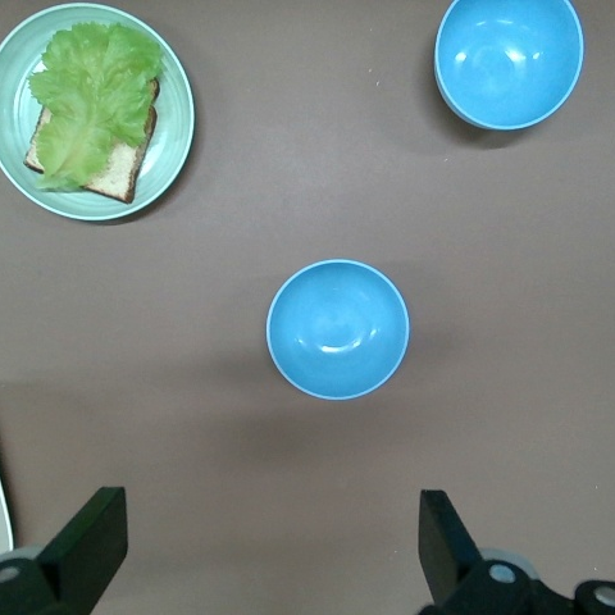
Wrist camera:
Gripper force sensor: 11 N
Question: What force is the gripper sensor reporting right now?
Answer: 11 N

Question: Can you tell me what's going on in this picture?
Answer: A gripper's two dark fingers are over a grey-brown surface holding two empty blue bowls and a pale green plate with lettuce on a slice of bread, while the edge of another light-coloured object shows at the left.

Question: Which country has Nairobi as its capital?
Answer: Nairobi is the capital of Kenya.

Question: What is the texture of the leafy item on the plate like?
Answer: It is ruffled and crinkly, with frilly, wavy edges.

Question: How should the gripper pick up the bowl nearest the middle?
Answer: Pinch the rim gently and keep it level.

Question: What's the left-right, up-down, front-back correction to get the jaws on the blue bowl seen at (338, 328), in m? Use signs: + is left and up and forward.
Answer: (-0.043, +0.016, +0.349)

